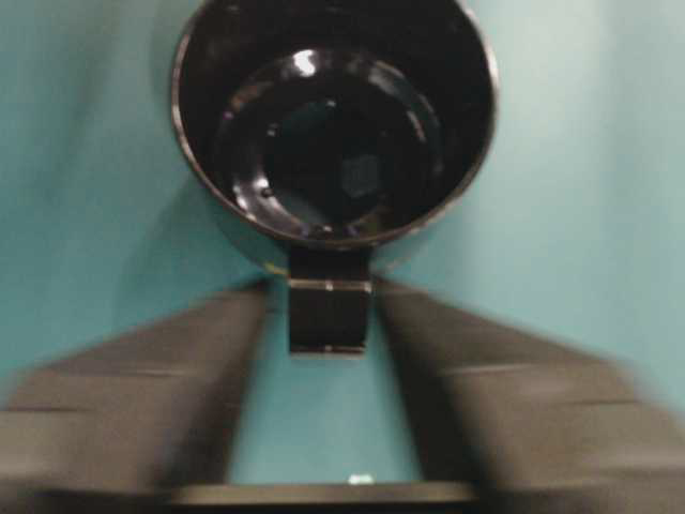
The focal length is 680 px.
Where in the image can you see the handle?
x=330, y=310
